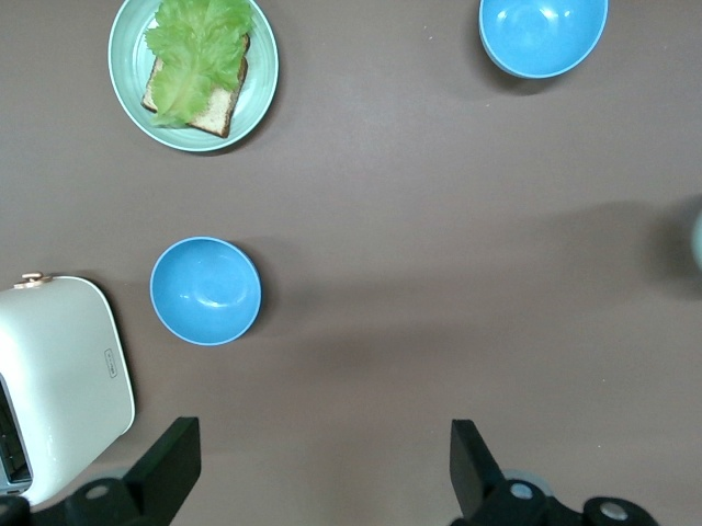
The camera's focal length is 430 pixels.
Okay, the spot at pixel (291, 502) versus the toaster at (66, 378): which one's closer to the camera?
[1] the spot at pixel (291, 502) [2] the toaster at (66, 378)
2
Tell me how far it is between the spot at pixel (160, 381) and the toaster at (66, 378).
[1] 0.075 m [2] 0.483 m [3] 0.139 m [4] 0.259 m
3
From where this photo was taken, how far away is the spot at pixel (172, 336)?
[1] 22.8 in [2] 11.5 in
1
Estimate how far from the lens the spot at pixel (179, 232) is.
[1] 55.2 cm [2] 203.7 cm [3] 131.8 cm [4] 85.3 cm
1
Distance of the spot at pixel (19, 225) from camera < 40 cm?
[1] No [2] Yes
1
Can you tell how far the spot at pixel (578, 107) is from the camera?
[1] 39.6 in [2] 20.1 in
2
